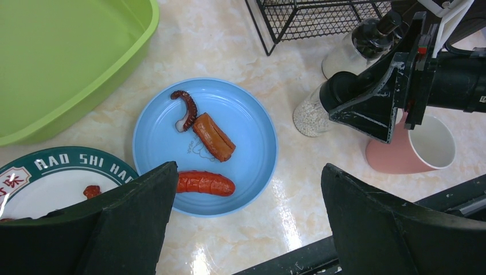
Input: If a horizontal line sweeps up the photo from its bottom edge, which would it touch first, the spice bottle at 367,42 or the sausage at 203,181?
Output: The sausage
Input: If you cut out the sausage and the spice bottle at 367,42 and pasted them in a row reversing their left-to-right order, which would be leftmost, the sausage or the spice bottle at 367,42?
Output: The spice bottle
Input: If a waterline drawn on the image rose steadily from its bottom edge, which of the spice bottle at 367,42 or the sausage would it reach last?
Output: The spice bottle
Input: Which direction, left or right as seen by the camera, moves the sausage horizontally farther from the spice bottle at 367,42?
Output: Left
